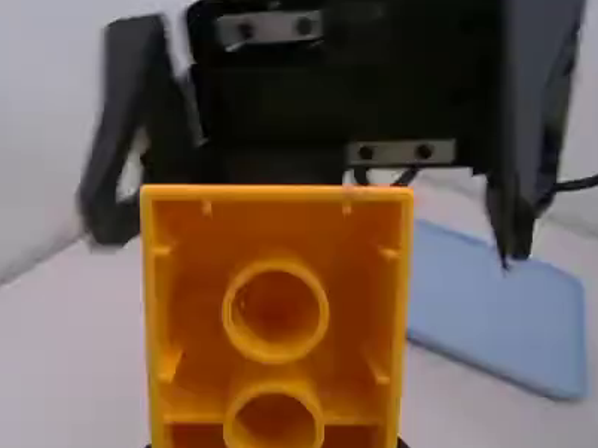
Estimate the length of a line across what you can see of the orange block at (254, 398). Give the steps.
Real size ≈ 3.1 cm
Opposite edges: (149, 398), (399, 398)
Size in the image = 399 - 149 = 250 px
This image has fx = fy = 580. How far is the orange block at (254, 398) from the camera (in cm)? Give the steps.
Depth = focal length × real size / size in the image = 580 × 3.1 / 250 = 7.2 cm
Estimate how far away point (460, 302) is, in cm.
67.4
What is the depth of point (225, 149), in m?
0.203
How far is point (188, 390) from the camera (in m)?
0.077
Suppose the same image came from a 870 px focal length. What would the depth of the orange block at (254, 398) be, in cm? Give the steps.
Depth = focal length × real size / size in the image = 870 × 3.1 / 250 = 10.8 cm
